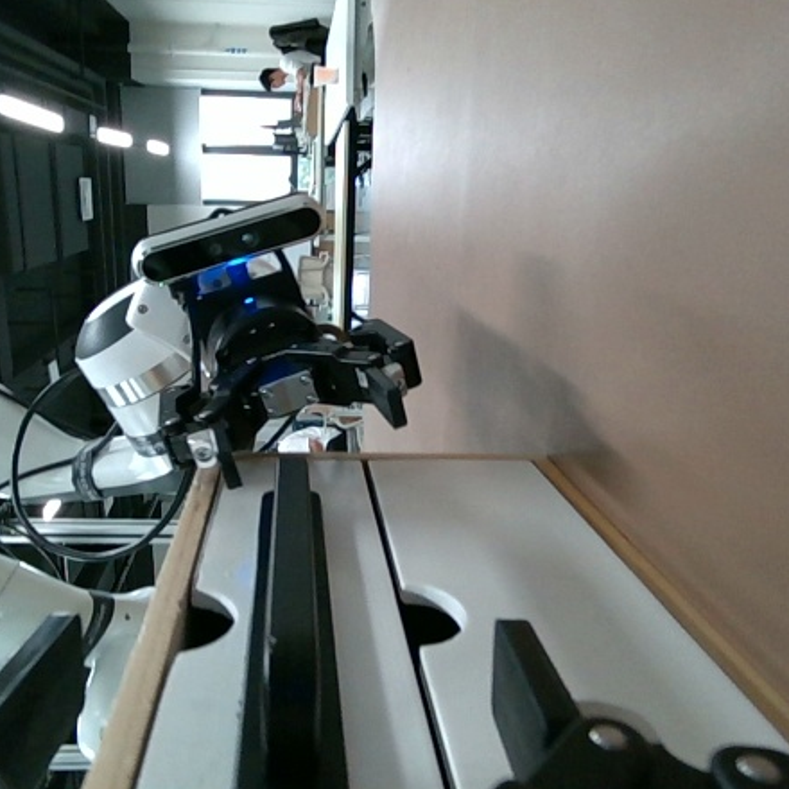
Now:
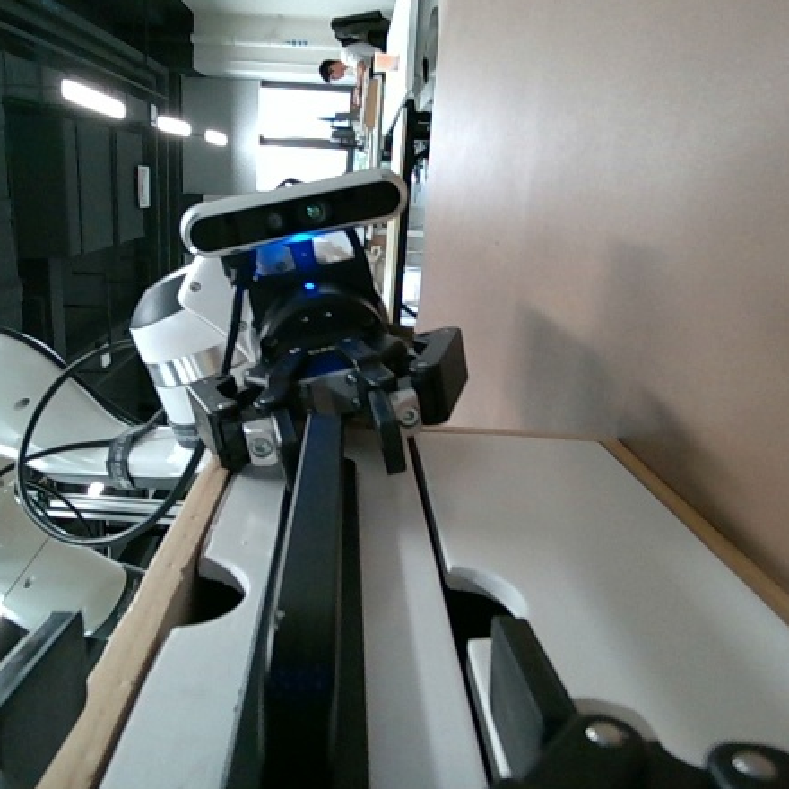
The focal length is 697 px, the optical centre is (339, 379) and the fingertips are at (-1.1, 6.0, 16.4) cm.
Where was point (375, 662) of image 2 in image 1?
[346, 671]
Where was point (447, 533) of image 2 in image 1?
[400, 554]
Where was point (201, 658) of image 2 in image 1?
[204, 677]
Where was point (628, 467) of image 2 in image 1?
[554, 482]
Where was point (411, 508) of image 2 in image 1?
[369, 534]
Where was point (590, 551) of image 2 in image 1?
[520, 563]
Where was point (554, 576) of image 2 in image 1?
[492, 589]
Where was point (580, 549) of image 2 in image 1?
[511, 562]
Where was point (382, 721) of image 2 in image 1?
[354, 721]
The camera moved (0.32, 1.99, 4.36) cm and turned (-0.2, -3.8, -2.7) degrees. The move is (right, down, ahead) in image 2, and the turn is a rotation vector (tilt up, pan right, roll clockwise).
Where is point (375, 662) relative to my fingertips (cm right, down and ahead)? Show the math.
In image 1: (346, 671)
Lens distortion: small
With the camera's turn undone = (346, 671) rotated by (0.2, 3.8, 2.7) degrees = (379, 670)
Parallax in y = 670 − 662 = 8 px, too small to triangulate
Depth ≈ 17.7 cm
Right of the camera = (x − centre x) × depth / focal length = (375 − 339) × 17.7 / 697 = 0.9 cm
Down from the camera = (y − centre y) × depth / focal length = (662 − 379) × 17.7 / 697 = 7.2 cm
From the fingertips = (right, down, depth) − fingertips = (0.9, 7.2, 17.7) − (-1.1, 6.0, 16.4) = (2.0, 1.2, 1.3) cm
Between the fingers? maybe
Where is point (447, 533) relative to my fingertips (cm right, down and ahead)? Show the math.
In image 1: (400, 554)
Lens distortion: small
With the camera's turn undone = (400, 554) rotated by (0.2, 3.8, 2.7) degrees = (438, 557)
Parallax in y = 557 − 533 = 24 px
Pixels from centre = 557 − 379 = 178 px
Depth = (focal length × move down − pixels from centre × move ahead) / parallax = (697 × 1.99 − 178 × 4.36) / 24 = (1387.03 − 776.08) / 24 = 610.95 / 24 = 25.5 cm
Right of the camera = (x − centre x) × depth / focal length = (447 − 339) × 25.5 / 697 = 4.0 cm
Down from the camera = (y − centre y) × depth / focal length = (533 − 379) × 25.5 / 697 = 5.6 cm
From the fingertips = (right, down, depth) − fingertips = (4.0, 5.6, 25.5) − (-1.1, 6.0, 16.4) = (5.1, -0.4, 9.1) cm
Between the fingers? no
